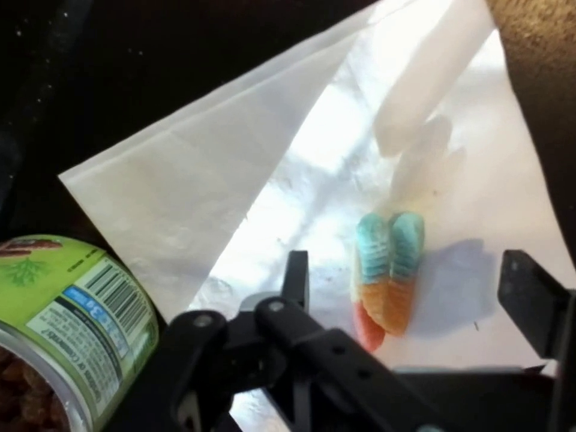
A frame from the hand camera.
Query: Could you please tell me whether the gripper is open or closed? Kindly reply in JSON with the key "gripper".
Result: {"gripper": "open"}
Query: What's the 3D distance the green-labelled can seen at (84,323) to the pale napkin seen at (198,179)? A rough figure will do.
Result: Somewhere around 7 cm.
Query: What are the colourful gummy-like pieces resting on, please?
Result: A sheet of white paper
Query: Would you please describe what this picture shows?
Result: A black gripper is held over blue, orange and red gummy-like pieces on white paper, with a green-labelled container beside it on a dark surface.
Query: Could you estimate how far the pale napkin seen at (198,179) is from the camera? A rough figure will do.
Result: It's about 18 cm away.
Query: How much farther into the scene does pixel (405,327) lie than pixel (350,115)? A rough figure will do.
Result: It's 3 cm farther away.
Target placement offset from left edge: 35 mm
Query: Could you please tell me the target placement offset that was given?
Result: 35 mm
